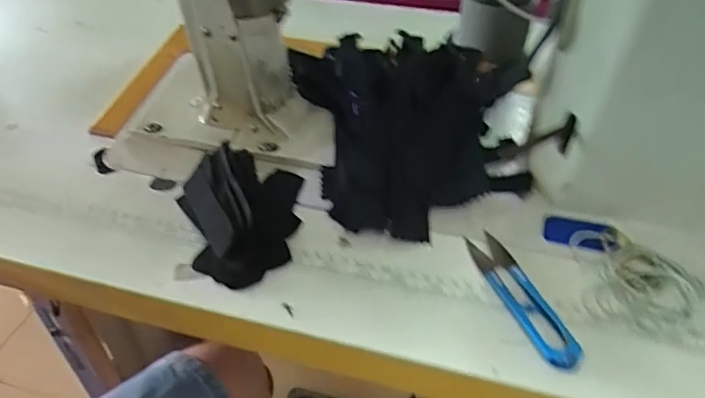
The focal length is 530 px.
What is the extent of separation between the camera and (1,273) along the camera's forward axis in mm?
394

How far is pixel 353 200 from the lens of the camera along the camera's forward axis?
16.11 inches

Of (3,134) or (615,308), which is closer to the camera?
(615,308)

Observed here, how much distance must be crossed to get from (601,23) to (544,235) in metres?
0.153

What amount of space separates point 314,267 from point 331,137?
132mm

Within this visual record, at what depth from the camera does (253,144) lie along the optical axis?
1.491ft

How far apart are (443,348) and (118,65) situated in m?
0.562

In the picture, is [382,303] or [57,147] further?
[57,147]

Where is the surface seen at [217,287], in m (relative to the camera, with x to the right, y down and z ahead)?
(-0.092, 0.060, 0.361)

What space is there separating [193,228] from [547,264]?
26.3cm

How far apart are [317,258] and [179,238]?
0.105 metres

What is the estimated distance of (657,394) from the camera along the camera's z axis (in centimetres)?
31.3

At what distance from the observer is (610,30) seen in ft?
1.033

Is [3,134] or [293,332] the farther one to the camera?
[3,134]

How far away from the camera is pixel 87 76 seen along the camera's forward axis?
0.709 meters

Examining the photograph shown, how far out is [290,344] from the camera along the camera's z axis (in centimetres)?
34.8

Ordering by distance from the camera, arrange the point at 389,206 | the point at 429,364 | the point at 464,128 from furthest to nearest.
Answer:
the point at 464,128 > the point at 389,206 > the point at 429,364

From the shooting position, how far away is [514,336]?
1.112 ft

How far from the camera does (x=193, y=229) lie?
0.400 m

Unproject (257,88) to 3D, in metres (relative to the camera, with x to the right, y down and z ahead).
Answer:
(-0.078, -0.091, 0.440)

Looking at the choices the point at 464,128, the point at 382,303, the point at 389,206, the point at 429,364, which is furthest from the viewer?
the point at 464,128

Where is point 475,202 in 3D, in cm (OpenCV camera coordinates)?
(9.5, 0.3, 41.1)

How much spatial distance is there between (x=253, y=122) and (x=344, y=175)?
94 mm
